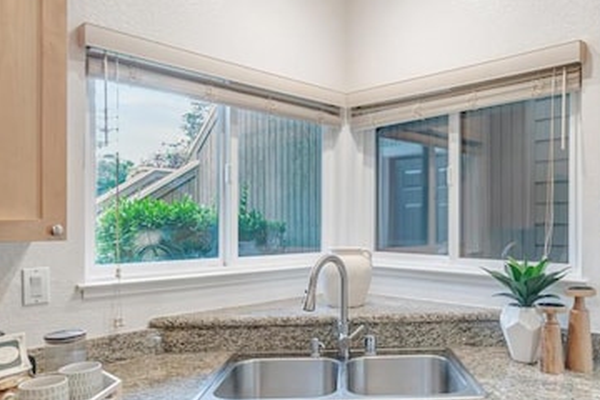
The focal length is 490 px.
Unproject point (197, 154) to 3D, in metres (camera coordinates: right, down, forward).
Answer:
(-0.42, -0.19, 2.14)

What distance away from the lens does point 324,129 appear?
259 cm

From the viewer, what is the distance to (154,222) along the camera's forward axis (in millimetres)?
2000

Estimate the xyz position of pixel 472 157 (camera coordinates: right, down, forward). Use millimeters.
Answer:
(782, -190, 2145)

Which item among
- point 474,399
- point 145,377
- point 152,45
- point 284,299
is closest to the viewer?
point 474,399

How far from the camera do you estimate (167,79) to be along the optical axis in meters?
1.94

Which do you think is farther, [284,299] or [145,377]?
[284,299]

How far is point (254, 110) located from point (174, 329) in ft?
3.19

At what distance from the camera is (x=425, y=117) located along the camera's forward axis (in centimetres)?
222

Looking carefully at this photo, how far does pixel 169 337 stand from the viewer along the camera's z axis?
73.3 inches

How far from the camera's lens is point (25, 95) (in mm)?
1312

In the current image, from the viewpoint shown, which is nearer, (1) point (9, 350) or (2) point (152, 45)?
(1) point (9, 350)

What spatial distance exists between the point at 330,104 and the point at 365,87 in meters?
0.20

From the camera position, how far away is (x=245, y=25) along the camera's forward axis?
86.9 inches

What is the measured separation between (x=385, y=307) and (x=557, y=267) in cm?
71

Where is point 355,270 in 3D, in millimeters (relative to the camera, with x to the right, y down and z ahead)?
(245, 304, 2065)

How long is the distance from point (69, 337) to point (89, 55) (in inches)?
36.7

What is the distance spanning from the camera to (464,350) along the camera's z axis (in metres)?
1.78

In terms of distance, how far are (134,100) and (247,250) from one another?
0.78m

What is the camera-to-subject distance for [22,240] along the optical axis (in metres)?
1.28

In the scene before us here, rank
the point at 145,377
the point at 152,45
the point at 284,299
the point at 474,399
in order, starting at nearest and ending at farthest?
the point at 474,399 → the point at 145,377 → the point at 152,45 → the point at 284,299

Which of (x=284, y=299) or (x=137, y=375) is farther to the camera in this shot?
(x=284, y=299)

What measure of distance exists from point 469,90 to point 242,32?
39.4 inches
